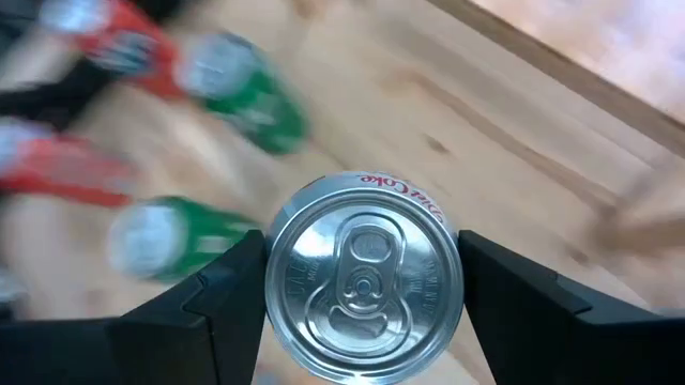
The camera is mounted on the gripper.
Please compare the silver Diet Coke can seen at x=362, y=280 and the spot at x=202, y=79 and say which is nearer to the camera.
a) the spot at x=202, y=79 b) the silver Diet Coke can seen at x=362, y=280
b
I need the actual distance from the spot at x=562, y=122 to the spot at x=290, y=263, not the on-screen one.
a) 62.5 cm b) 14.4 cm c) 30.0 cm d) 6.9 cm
c
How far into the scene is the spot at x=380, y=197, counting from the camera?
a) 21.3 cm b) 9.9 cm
b
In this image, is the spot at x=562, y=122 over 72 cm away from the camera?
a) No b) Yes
a
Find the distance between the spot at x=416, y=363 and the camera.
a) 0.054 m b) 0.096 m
b
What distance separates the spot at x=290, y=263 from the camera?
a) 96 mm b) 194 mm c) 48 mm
a
